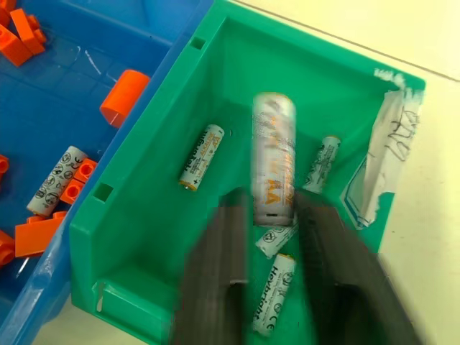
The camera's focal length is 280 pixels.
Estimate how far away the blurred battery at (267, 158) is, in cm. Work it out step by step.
Physical size ~ 1.6 cm
Endpoints: (251, 158), (295, 159)
Size in the image = sqrt((295 - 251)**2 + (159 - 158)**2) = 44 px
Distance = focal length * physical size / size in the image = 280 * 1.6 / 44 = 10.2 cm
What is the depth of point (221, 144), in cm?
21.4
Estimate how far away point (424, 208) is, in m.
0.224
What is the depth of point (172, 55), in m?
0.152
